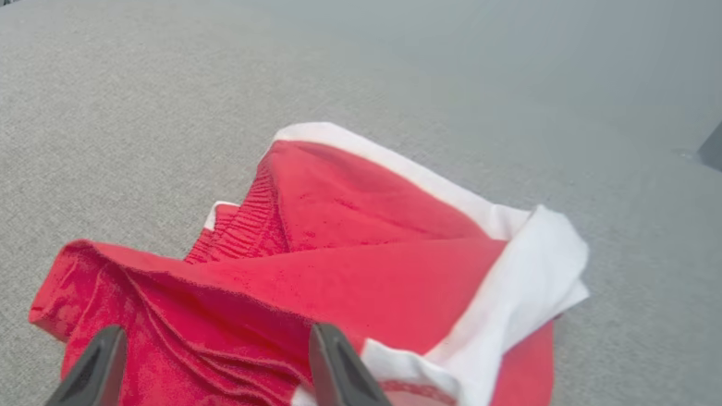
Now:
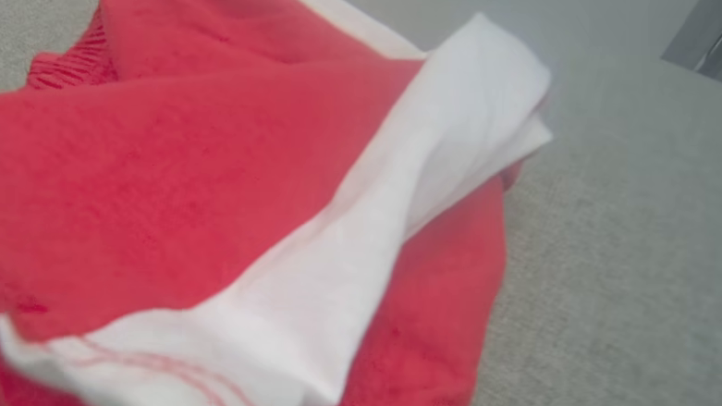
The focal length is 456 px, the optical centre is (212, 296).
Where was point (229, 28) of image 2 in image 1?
[359, 203]
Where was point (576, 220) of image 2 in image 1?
[606, 339]
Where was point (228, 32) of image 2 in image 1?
[359, 206]
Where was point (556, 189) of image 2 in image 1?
[593, 311]
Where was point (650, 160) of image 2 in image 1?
[671, 285]
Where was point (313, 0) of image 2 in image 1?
[418, 182]
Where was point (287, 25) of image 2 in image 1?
[400, 202]
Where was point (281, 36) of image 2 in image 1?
[395, 210]
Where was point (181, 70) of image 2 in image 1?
[329, 237]
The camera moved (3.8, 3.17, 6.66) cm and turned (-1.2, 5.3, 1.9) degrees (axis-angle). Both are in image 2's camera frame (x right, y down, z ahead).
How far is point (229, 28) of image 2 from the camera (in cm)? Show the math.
Match in image 1: (359, 203)
Lens distortion: small
Without the rotation = (359, 203) rotated by (1.2, -5.3, -1.9) degrees = (311, 191)
Disparity in y = 191 - 28 = 163 px
Pixels from centre = 191 - 296 = -105 px
Depth = (focal length * move down - pixels from centre * move ahead) / disparity = (456 * 3.17 - (-105) * 6.66) / 163 = (1445.52 - (-699.3)) / 163 = 2144.82 / 163 = 13.2 cm
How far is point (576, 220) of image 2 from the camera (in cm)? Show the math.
Match in image 1: (606, 339)
Lens distortion: too large to triangulate
Depth: about 13.6 cm
